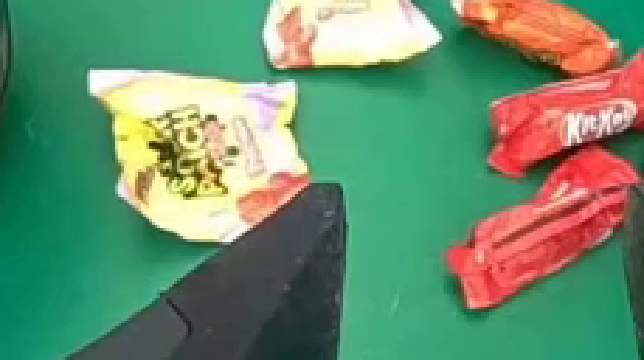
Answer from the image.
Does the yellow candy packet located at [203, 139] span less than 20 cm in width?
yes
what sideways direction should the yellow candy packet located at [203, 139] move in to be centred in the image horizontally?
right
